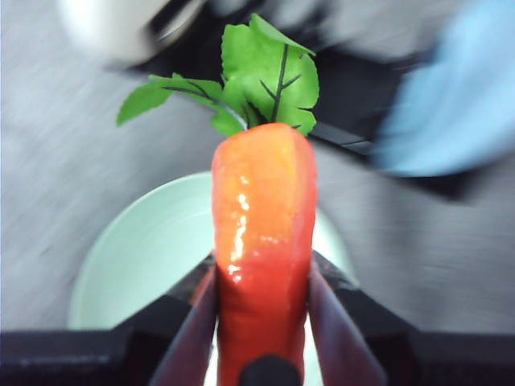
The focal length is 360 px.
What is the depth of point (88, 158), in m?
0.370
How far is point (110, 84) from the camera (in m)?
0.416
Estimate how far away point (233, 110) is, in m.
0.135
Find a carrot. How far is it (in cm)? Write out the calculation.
Pixel: (263, 165)
Edge pixels: (216, 254), (310, 253)
Apparent span = √((310 − 216)² + (254 − 253)²) = 94 px
True span ≈ 3.0 cm
Distance = focal length × true span ÷ apparent span = 360 × 3.0 ÷ 94 = 11.5 cm
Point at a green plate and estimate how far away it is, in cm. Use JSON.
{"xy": [159, 237], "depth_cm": 31.3}
